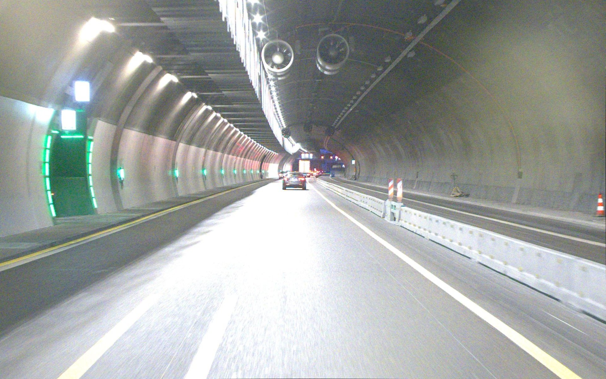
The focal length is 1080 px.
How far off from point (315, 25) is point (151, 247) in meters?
30.6

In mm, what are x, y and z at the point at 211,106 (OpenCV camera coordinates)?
(-4973, -4384, 60052)

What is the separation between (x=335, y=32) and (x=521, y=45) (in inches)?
589

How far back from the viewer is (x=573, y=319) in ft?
36.3

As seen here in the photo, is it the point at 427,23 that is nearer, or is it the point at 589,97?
the point at 589,97

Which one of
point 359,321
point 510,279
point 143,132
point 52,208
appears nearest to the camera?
point 359,321

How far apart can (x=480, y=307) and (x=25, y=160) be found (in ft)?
51.2

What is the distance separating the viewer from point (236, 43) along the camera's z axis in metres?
32.2

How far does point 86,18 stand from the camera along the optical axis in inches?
967

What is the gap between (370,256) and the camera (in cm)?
1875

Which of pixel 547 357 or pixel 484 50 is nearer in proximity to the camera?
pixel 547 357

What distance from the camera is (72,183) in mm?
33114

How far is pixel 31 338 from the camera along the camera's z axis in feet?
31.7

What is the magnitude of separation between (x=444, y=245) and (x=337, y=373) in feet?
45.3

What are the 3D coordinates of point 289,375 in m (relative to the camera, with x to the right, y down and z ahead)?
(-0.09, 1.39, 8.00)

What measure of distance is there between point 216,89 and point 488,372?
43162 millimetres

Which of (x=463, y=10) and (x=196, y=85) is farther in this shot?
(x=196, y=85)

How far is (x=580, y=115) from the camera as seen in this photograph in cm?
3906

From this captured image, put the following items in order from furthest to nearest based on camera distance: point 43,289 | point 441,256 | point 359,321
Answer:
point 441,256, point 43,289, point 359,321

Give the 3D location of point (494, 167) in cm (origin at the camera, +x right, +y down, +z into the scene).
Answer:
(1042, -96, 5812)

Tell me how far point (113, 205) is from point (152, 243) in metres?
14.2

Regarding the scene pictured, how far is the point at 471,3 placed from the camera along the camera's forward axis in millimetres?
37850

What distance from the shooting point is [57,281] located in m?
14.5
